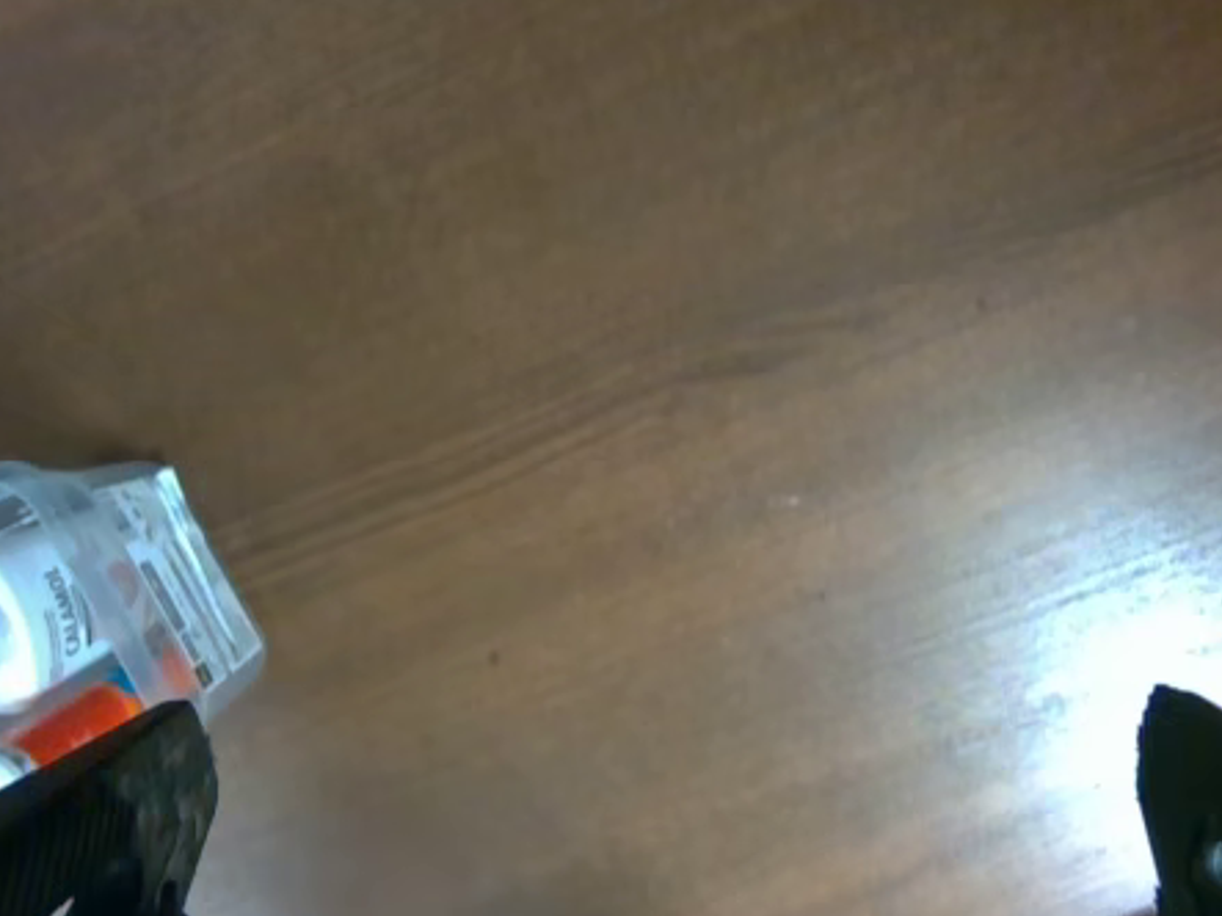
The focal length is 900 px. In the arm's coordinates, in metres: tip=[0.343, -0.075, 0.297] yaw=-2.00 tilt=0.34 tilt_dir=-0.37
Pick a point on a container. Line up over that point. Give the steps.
Container: at (70, 555)
Where the gripper would land: (658, 440)
Offset right in the picture ≈ -0.214 m
Offset up in the picture ≈ -0.034 m
Picture right, in the arm's axes = (cos(yaw), sin(yaw)) = (cos(-2.00), sin(-2.00)) = (-0.416, -0.909)
Picture up, in the arm's axes = (-sin(yaw), cos(yaw)) = (0.909, -0.416)
Move = offset right × picture right + offset up × picture up = -0.214 × (-0.416, -0.909) + (-0.034) × (0.909, -0.416) = (0.058, 0.209) m
New position = tip + move = (0.343, -0.075) + (0.058, 0.209) = (0.401, 0.134) m
Length of the move = √(0.058² + 0.209²) = 0.217 m
Lined up already (within 0.02 m)? 0.217 ≥ 0.02, so no
